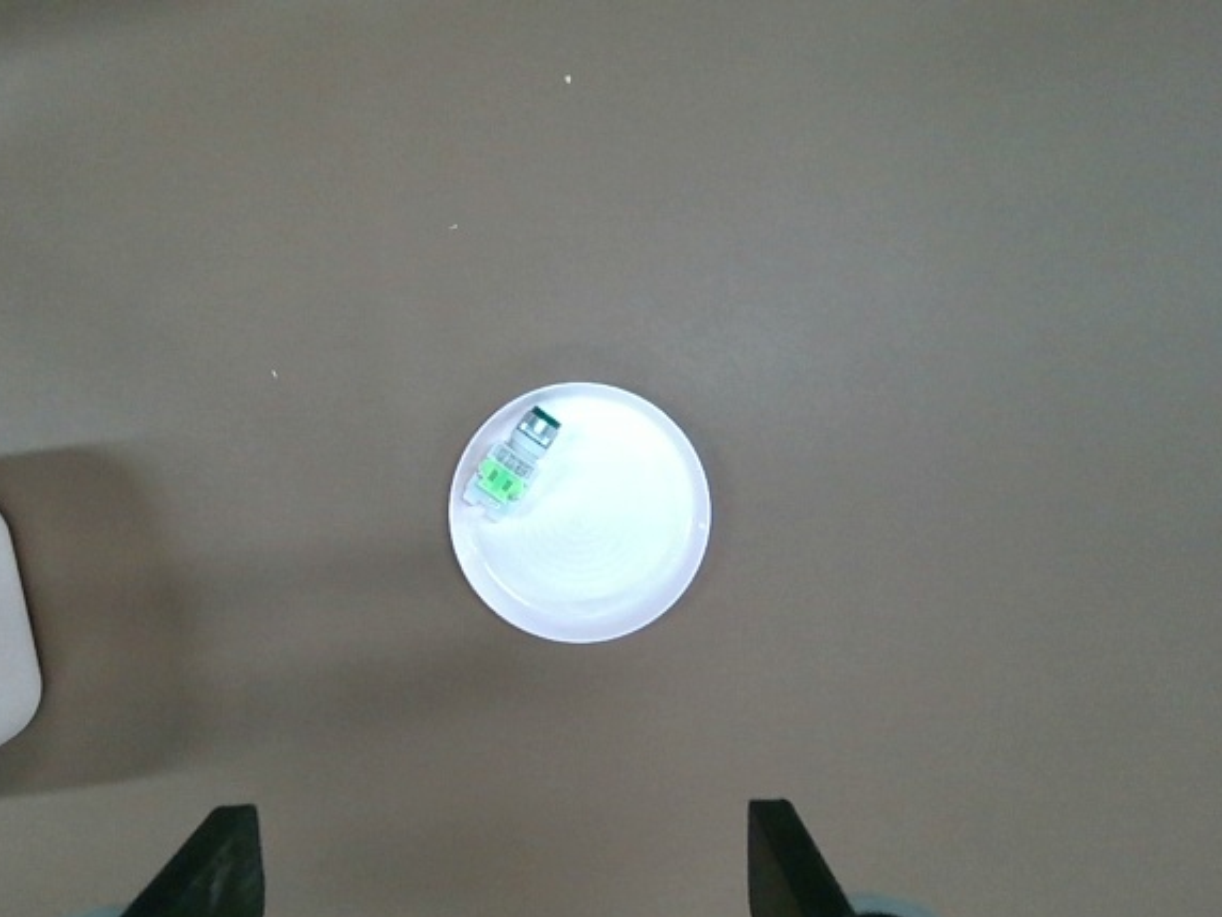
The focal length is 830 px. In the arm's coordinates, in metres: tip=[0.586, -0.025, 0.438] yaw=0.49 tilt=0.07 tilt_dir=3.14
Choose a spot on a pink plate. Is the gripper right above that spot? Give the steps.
Pink plate: pixel (599, 565)
Spot straight below the gripper: (577, 547)
Offset right in the image ≈ 0.016 m
Offset up in the image ≈ -0.013 m
Image right, in the arm's axes = (cos(yaw), sin(yaw)) = (cos(0.49), sin(0.49)) = (0.882, 0.471)
Image up, in the arm's axes = (-sin(yaw), cos(yaw)) = (-0.471, 0.882)
Move = offset right · image right + offset up · image up = 0.016 · (0.882, 0.471) + (-0.013) · (-0.471, 0.882) = (0.020, -0.004) m
Target = tip + move = (0.586, -0.025) + (0.020, -0.004) = (0.606, -0.029) m
Length of the move = √(0.020² + (-0.004)²) = 0.02040 m
Lined up (within 0.02 m)? 0.02040 ≥ 0.02, so no
